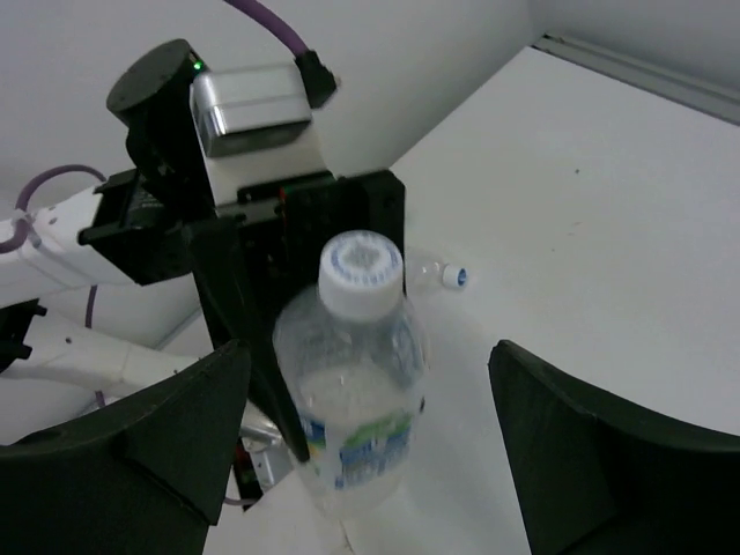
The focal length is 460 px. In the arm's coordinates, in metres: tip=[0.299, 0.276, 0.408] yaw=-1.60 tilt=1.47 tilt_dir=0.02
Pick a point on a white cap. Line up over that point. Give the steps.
White cap: pixel (361, 271)
Where the gripper would land: (572, 508)
Gap right in the picture ≈ -0.002 m
Gap up in the picture ≈ 0.030 m
Picture right, in the arm's axes = (cos(yaw), sin(yaw)) = (cos(-1.60), sin(-1.60)) = (-0.029, -1.000)
Picture up, in the arm's axes = (-sin(yaw), cos(yaw)) = (1.000, -0.029)
Move = gap right × picture right + gap up × picture up = -0.002 × (-0.029, -1.000) + 0.030 × (1.000, -0.029) = (0.030, 0.001) m
New position = tip + move = (0.299, 0.276) + (0.030, 0.001) = (0.329, 0.277) m
Length of the move = √(0.030² + 0.001²) = 0.030 m
Lined up before moving (within 0.02 m)? 0.030 ≥ 0.02, so no
